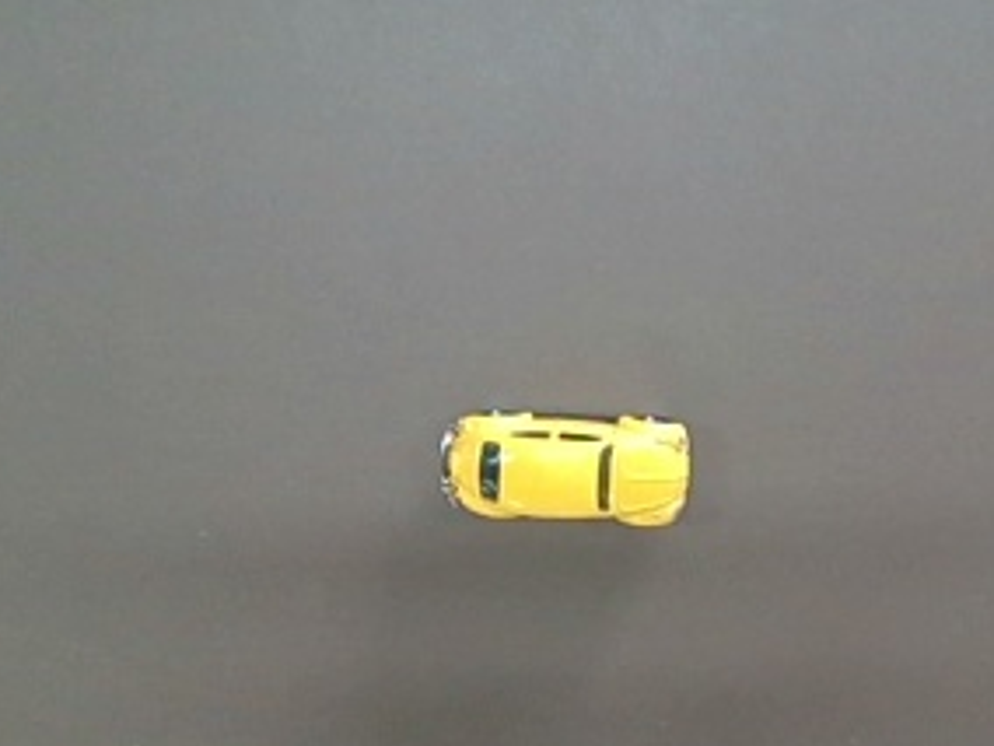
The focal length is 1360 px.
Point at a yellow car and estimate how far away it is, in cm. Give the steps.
Pixel: (572, 467)
Edges: (442, 465), (686, 472)
Apparent span = √((686 − 442)² + (472 − 465)²) = 244 px
Real span ≈ 10.8 cm
Distance from the camera = focal length × real span ÷ apparent span = 1360 × 10.8 ÷ 244 = 60.2 cm
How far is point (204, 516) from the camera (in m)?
0.620
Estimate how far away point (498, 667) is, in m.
0.636
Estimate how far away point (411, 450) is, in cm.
61.5
